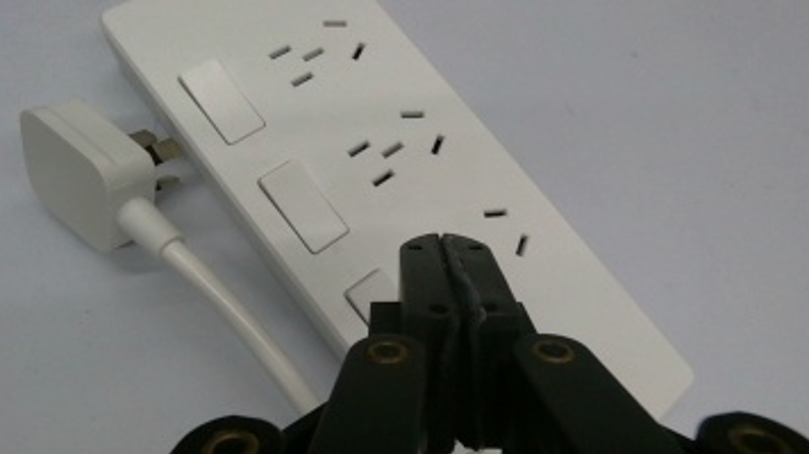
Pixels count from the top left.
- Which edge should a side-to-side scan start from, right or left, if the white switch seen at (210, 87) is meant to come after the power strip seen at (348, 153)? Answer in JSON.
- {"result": "right"}
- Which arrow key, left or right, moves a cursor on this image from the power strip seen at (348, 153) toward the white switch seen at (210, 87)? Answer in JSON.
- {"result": "left"}
